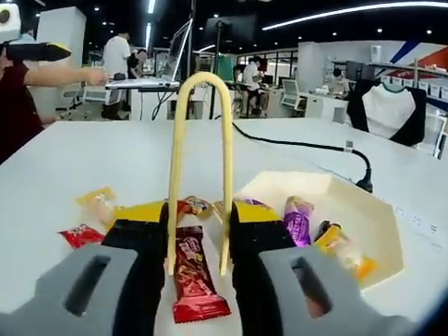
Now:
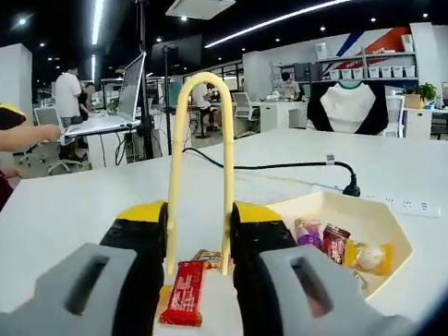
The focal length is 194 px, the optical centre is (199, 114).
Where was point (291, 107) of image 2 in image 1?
[337, 105]
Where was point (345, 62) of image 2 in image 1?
[398, 70]
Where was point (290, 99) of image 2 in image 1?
[338, 96]
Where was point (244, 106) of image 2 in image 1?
[292, 94]
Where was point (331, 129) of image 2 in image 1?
[366, 129]
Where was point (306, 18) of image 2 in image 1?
[363, 16]
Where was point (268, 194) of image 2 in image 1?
[280, 168]
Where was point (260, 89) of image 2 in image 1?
[311, 80]
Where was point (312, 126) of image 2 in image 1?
[350, 121]
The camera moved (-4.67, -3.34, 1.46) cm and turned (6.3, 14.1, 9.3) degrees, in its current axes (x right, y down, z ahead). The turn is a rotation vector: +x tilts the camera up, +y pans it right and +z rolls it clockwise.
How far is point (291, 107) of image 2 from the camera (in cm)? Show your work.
Match in image 1: (337, 105)
Lens distortion: too large to triangulate
Estimated depth ≈ 341.0 cm
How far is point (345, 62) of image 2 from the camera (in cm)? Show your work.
Match in image 1: (398, 70)
Lens distortion: too large to triangulate
Estimated depth ≈ 374.2 cm
